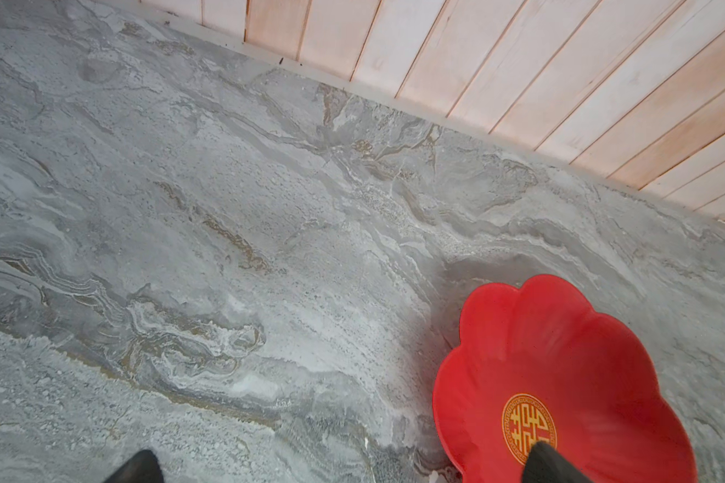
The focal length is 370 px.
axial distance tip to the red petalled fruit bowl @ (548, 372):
218 millimetres
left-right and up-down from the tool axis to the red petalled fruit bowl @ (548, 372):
right: 211 millimetres / down: 176 millimetres
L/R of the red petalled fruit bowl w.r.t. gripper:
right
